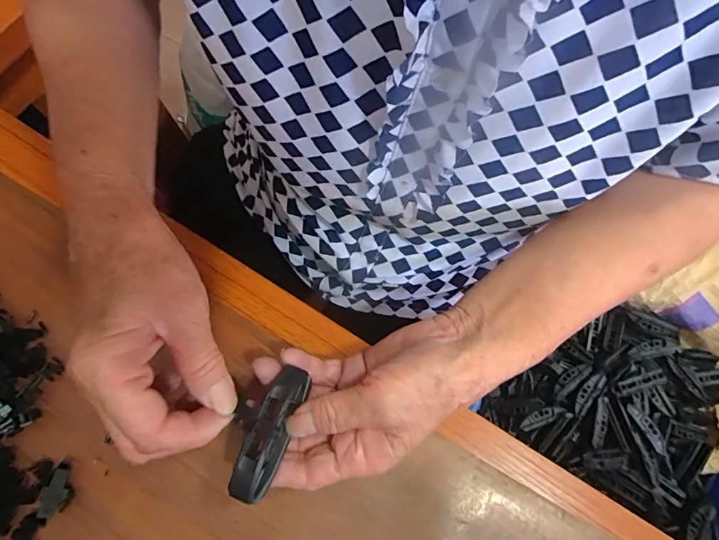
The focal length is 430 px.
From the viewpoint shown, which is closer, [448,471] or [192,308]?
[192,308]

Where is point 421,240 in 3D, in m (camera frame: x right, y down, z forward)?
(0.049, -0.023, 0.335)

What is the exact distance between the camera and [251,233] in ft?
1.709

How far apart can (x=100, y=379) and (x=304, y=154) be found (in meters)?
0.179

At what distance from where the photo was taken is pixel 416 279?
0.390m

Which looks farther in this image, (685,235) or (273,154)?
(273,154)

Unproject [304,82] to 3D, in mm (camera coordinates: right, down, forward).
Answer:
(-31, -106, 242)

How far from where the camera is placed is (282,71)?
24.2 cm

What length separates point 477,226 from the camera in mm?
313

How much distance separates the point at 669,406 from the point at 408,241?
1.684 feet

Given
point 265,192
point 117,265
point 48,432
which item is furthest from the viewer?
point 265,192

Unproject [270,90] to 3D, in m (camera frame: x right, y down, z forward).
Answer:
(-0.053, -0.107, 0.254)

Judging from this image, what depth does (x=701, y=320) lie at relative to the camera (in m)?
0.580

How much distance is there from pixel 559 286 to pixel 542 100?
0.106 m

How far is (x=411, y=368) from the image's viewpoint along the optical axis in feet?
0.719

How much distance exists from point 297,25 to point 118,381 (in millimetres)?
190

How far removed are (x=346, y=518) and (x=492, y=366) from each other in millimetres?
138

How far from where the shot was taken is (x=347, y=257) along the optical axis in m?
0.366

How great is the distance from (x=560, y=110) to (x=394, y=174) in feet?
0.343

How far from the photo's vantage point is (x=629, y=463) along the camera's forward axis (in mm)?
569

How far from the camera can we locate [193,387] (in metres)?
0.208

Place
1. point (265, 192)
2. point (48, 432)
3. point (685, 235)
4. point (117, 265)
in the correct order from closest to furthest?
point (117, 265)
point (685, 235)
point (48, 432)
point (265, 192)
